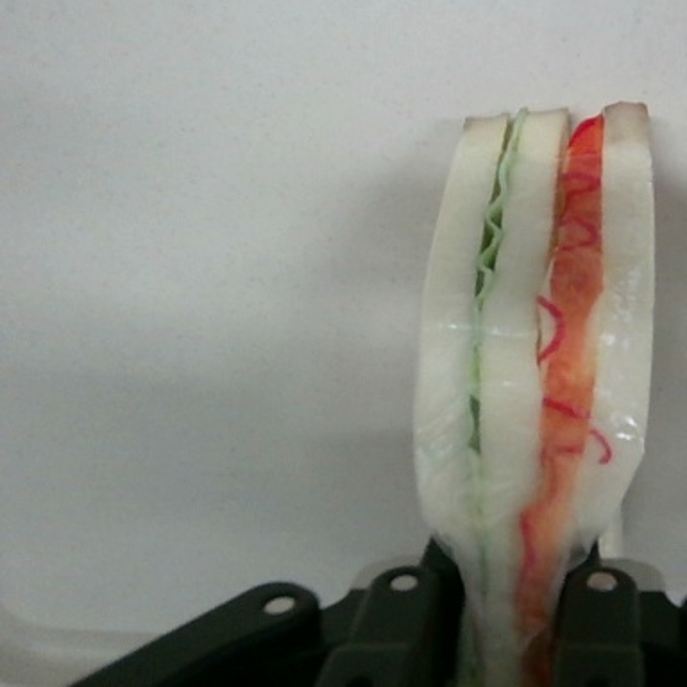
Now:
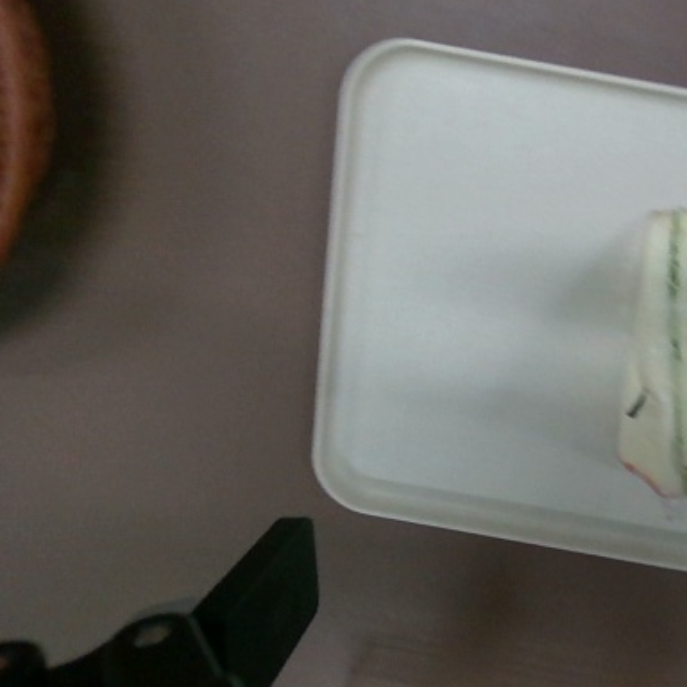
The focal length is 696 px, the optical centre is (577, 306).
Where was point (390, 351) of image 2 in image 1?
[29, 417]
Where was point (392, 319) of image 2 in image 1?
[17, 360]
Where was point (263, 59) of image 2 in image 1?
out of view
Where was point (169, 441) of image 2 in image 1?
out of view
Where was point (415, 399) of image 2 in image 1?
[98, 494]
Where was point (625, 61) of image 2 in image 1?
out of view
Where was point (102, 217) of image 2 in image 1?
out of view
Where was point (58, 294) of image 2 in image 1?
out of view
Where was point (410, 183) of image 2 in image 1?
out of view
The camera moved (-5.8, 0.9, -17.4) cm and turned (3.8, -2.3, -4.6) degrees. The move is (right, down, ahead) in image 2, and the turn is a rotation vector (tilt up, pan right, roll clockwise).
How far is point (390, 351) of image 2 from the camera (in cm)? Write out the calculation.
Match in image 1: (29, 417)
Lens distortion: small
Without the rotation = (29, 417) rotated by (-3.8, 2.3, 4.6) degrees = (59, 418)
Parallax in x = 59 − 390 = -331 px
Pixels from centre = 59 − 577 = -518 px
Depth = (focal length × move right − pixels from centre × move ahead) ÷ parallax = (696 × (-5.8) − (-518) × (-17.4)) ÷ (-331) = (-4036.8 − 9013.2) ÷ (-331) = -13050 ÷ (-331) = 39.4 cm
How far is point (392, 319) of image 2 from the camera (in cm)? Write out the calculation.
Match in image 1: (17, 360)
Lens distortion: small
Without the rotation = (17, 360) rotated by (-3.8, 2.3, 4.6) degrees = (55, 361)
Parallax in x = 55 − 392 = -337 px
Pixels from centre = 55 − 577 = -522 px
Depth = (focal length × move right − pixels from centre × move ahead) ÷ parallax = (696 × (-5.8) − (-522) × (-17.4)) ÷ (-337) = (-4036.8 − 9082.8) ÷ (-337) = -13119.6 ÷ (-337) = 38.9 cm
